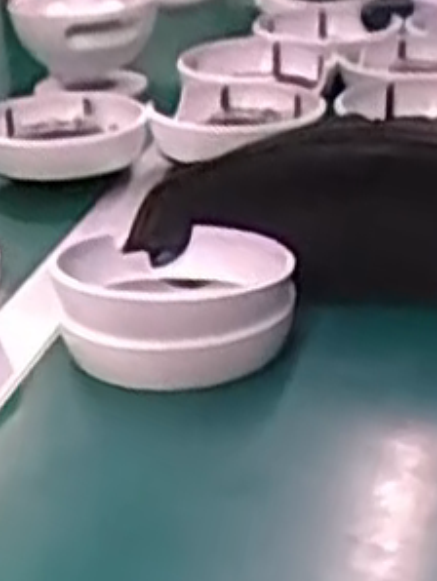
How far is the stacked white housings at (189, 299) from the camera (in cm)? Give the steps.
Opposite edges: (56, 301), (296, 301)
True size ≈ 11.9 cm
Size in pixels = 296 − 56 = 240 px
Focal length ≈ 1260 px
Depth = focal length × true size / size in pixels = 1260 × 11.9 / 240 = 62.5 cm
